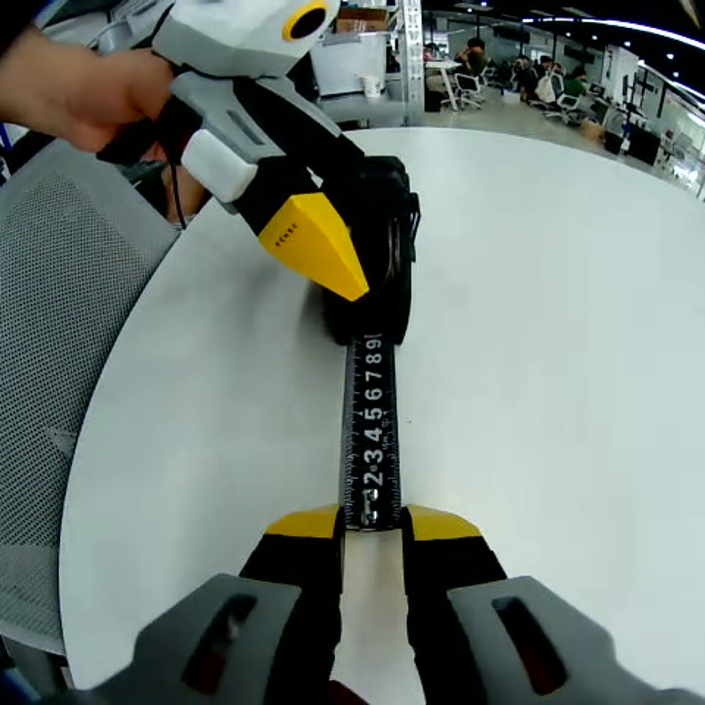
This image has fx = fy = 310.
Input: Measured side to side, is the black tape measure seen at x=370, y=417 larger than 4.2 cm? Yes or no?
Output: no
